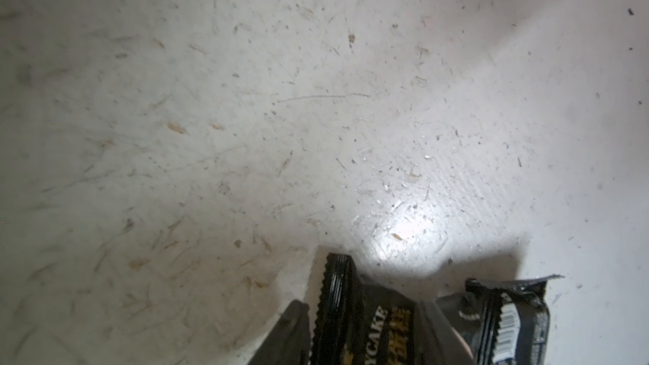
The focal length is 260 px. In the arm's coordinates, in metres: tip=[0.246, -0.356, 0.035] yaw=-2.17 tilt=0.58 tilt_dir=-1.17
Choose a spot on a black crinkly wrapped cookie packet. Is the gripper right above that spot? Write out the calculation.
Black crinkly wrapped cookie packet: pixel (367, 337)
Going straight down, the gripper lands at: (358, 304)
Gap right in the image ≈ 0.003 m
Gap up in the image ≈ -0.011 m
Image right, in the arm's axes = (cos(yaw), sin(yaw)) = (cos(-2.17), sin(-2.17)) = (-0.564, -0.826)
Image up, in the arm's axes = (-sin(yaw), cos(yaw)) = (0.826, -0.564)
Move = gap right × image right + gap up × image up = 0.003 × (-0.564, -0.826) + (-0.011) × (0.826, -0.564) = (-0.011, 0.004) m
Target = tip + move = (0.246, -0.356) + (-0.011, 0.004) = (0.235, -0.352) m
Length of the move = √((-0.011)² + 0.004²) = 0.012 m
Lined up (within 0.02 m)? 0.012 < 0.02, so yes
